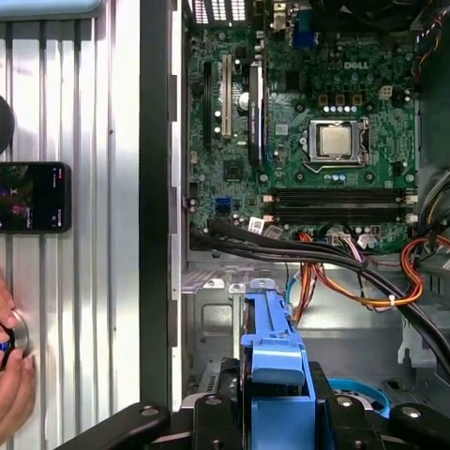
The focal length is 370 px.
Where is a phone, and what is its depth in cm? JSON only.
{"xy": [0, 197], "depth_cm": 40.7}
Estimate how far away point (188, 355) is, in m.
0.408
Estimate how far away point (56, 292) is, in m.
0.420
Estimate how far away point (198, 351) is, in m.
0.409
